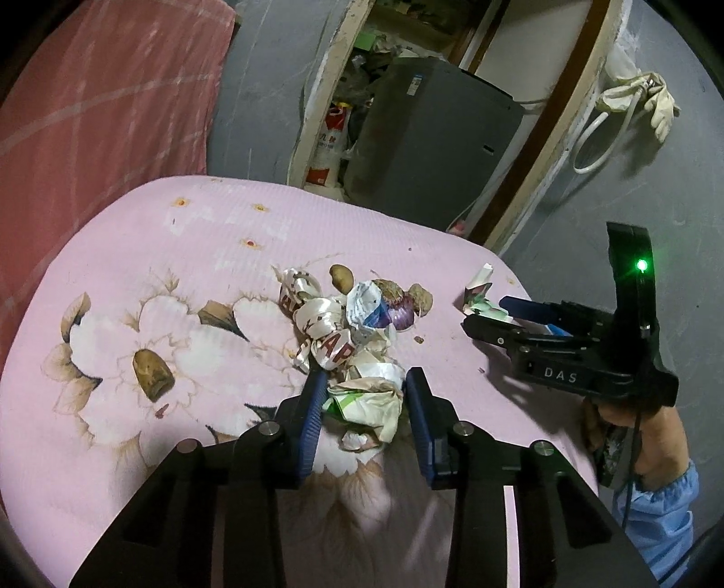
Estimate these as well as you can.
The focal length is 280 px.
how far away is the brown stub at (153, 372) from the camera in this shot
8.9 cm

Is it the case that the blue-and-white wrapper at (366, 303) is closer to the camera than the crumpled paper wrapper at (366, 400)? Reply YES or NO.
NO

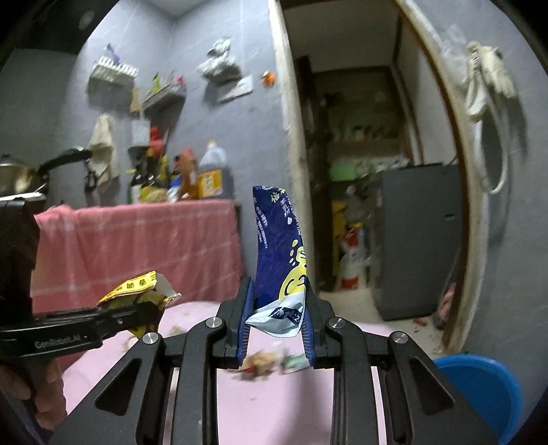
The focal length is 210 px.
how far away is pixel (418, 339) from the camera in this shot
76.0 cm

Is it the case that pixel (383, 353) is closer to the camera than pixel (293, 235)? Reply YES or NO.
YES

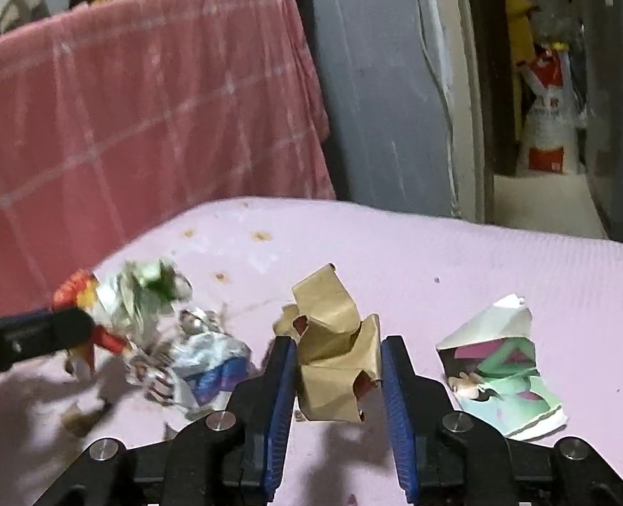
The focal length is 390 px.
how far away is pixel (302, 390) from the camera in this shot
11.8 cm

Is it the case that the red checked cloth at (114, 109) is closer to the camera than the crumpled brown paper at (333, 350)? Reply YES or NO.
NO

